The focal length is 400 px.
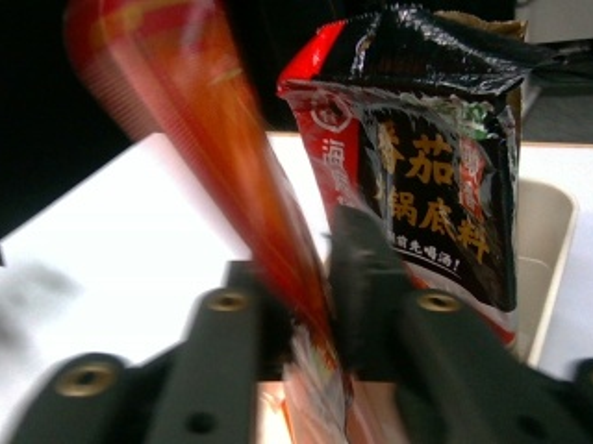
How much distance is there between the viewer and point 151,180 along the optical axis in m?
0.63

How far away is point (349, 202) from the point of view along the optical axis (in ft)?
0.77

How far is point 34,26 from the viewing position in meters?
1.12

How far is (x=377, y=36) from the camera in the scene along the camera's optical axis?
0.16 metres

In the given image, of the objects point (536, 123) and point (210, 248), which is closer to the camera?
point (210, 248)

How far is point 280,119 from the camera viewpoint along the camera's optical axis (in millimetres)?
1766

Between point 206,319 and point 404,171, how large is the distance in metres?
0.13

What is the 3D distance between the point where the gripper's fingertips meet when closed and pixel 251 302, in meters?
0.04

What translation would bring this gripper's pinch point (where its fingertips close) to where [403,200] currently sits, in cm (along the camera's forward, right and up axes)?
(7.4, 4.7, 1.6)

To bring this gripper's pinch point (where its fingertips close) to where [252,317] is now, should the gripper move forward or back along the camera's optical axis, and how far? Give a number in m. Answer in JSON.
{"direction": "back", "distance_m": 0.045}

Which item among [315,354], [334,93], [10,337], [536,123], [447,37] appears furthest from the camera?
[536,123]

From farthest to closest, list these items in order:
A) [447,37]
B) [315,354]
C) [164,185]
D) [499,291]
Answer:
[164,185], [499,291], [447,37], [315,354]

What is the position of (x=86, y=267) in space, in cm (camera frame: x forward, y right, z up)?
(48.7, -26.3, -5.7)

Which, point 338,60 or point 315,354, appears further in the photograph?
point 338,60

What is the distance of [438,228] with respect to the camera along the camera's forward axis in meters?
0.18

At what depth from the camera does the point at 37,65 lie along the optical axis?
115.4 centimetres

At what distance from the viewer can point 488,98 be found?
0.12 metres

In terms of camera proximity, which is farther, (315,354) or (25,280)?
(25,280)

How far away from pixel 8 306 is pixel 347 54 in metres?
0.51

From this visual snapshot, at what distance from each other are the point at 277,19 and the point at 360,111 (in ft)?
4.75

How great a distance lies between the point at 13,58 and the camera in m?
1.10

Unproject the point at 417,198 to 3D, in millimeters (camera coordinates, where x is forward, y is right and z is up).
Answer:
(178, 52, 10)

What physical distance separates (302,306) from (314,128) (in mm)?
156

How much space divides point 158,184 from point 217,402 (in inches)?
23.67

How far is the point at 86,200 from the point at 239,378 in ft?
2.24

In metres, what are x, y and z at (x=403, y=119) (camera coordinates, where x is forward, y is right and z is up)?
(0.164, 0.042, 0.041)

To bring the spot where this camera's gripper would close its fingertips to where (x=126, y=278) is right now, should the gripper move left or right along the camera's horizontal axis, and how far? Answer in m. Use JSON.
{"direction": "left", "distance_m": 0.193}
